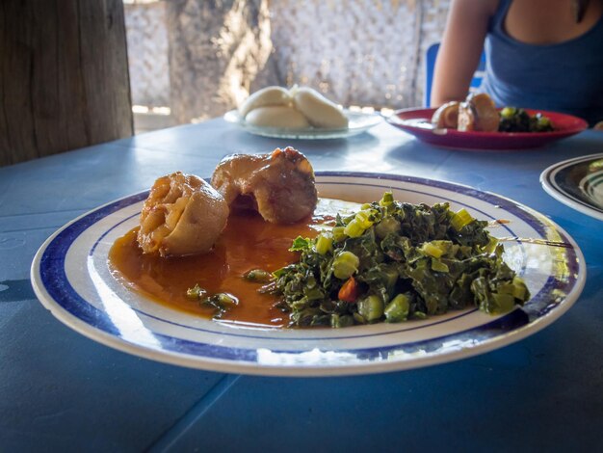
**what is distance of the white plate with blue rim at (305, 349) to the camera
Tell me briefly.**
Maybe 15.2 inches.

**The point at (480, 323) from the white plate with blue rim at (305, 349), distance? Tell me briefly.**
Best guess: 3.4 inches.

**Estimate the true distance between the point at (384, 341) and the point at (481, 297). Tell me briefly.**
It's about 2.4 inches.

**Say the depth of the point at (308, 321). Tell me briefly.**
Its depth is about 16.7 inches.

**Estimate the distance from the camera to the point at (384, 341). Tell me briefly.**
The camera is 15.3 inches from the point at (384, 341).

**Find the distance between the point at (480, 323) and the camera. Tell me briefly.**
About 15.7 inches from the camera.

**What's the camera's distance to the point at (481, 297)? Tell me briefly.**
It's roughly 16.4 inches from the lens.

